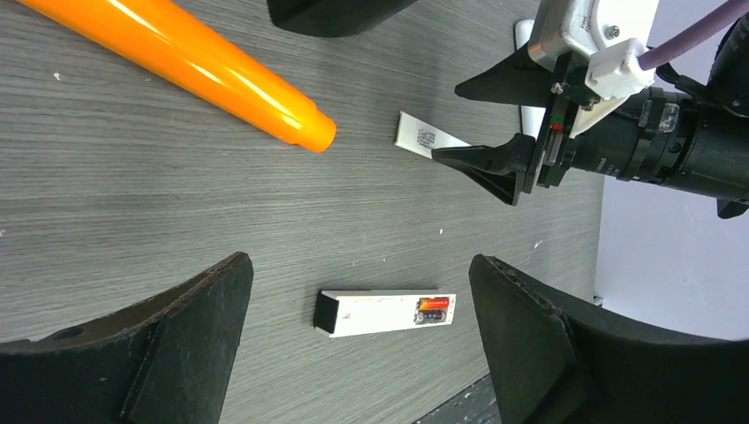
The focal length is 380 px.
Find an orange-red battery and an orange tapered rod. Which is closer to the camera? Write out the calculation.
Orange-red battery: at (427, 302), depth ≈ 33.9 cm
Orange tapered rod: at (147, 30), depth ≈ 16.4 cm
Compare the depths: 16.4 < 33.9
Answer: orange tapered rod
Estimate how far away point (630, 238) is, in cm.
73.4
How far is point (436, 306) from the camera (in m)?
0.350
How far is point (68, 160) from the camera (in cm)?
17.5
